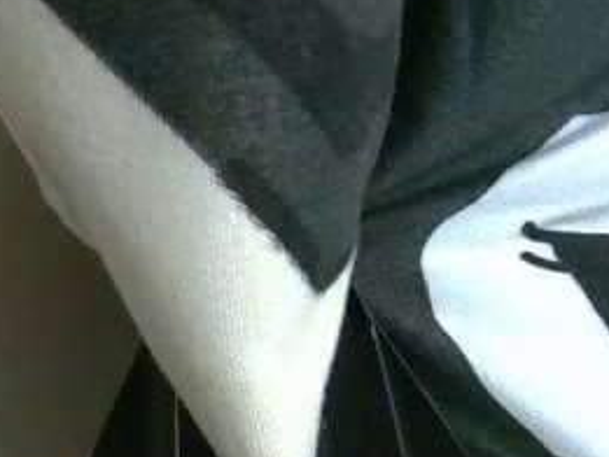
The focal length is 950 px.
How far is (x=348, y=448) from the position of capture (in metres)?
0.07

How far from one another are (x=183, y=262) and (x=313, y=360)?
0.043 ft

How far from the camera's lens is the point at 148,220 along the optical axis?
0.06 meters

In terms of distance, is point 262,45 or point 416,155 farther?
point 416,155

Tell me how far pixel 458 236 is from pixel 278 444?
0.04m

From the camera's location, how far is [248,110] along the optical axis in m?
0.06

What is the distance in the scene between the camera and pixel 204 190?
0.06 meters

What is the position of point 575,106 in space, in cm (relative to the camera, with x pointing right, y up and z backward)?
(2.7, 1.2, -9.8)

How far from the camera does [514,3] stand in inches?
3.13

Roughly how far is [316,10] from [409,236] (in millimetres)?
38

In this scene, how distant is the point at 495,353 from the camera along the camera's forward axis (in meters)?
0.10

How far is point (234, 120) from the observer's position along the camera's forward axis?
0.06 m

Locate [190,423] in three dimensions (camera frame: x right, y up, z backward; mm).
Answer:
(-9, -15, -72)

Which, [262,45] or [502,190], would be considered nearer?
[262,45]

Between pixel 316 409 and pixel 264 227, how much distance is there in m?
0.02

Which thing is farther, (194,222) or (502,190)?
(502,190)

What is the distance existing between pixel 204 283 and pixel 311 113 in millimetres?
13

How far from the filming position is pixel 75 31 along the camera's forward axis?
0.06m

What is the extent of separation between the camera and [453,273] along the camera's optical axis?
0.10 metres

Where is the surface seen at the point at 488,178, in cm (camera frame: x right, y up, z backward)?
(1.8, 0.5, -9.7)
